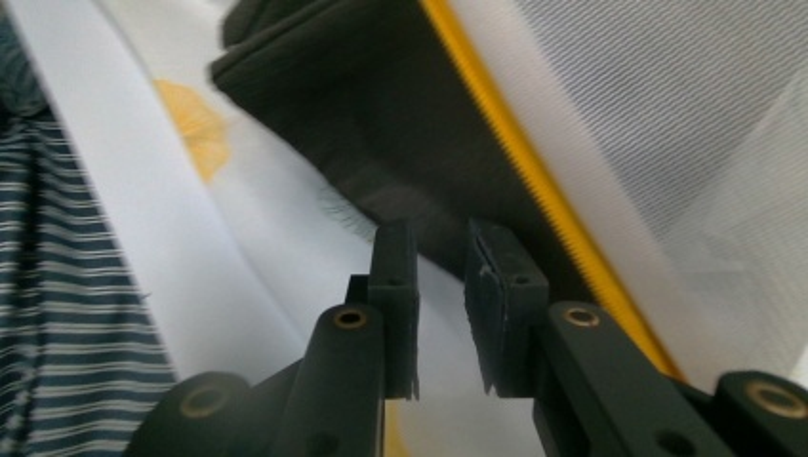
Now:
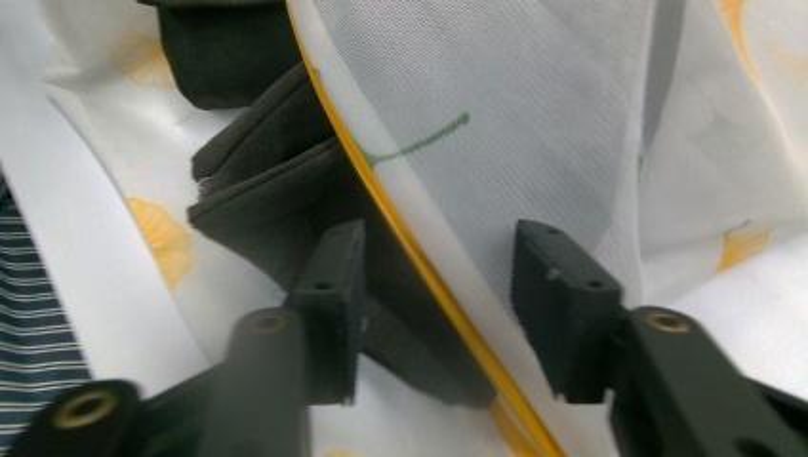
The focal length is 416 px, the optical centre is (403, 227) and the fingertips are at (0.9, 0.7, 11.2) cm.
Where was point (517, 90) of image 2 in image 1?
out of view
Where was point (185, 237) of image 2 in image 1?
[219, 125]
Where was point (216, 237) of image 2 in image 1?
[244, 103]
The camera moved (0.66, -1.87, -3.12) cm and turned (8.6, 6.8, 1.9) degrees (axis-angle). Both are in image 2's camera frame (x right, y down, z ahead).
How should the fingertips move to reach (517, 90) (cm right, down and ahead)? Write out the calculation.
Same point in image 1: out of view, so can't triangulate
Depth: about 11.2 cm
Right of the camera = (x - centre x) * depth / focal length = (517 - 403) * 11.2 / 416 = 3.1 cm
Down from the camera = (y - centre y) * depth / focal length = (90 - 227) * 11.2 / 416 = -3.7 cm
From the fingertips = (right, down, depth) - fingertips = (3.1, -3.7, 11.2) - (0.9, 0.7, 11.2) = (2.2, -4.4, 0.0) cm
Is that point where the fingertips would close? no
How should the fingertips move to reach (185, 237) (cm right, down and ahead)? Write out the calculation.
Same point in image 1: (219, 125)
Lens distortion: small
With the camera's turn undone = (219, 125) rotated by (-8.6, -6.8, -1.9) degrees = (159, 192)
Shift in y = 192 - 237 = -45 px
Pixels from centre = 192 - 227 = -35 px
Depth = (focal length * move down - pixels from centre * move ahead) / shift = (416 * (-1.87) - (-35) * (-3.12)) / (-45) = (-777.92 - 109.2) / (-45) = -887.12 / (-45) = 19.7 cm
Right of the camera = (x - centre x) * depth / focal length = (185 - 403) * 19.7 / 416 = -10.3 cm
Down from the camera = (y - centre y) * depth / focal length = (237 - 227) * 19.7 / 416 = 0.5 cm
From the fingertips = (right, down, depth) - fingertips = (-10.3, 0.5, 19.7) - (0.9, 0.7, 11.2) = (-11.2, -0.2, 8.5) cm
Is that point where the fingertips would close? no
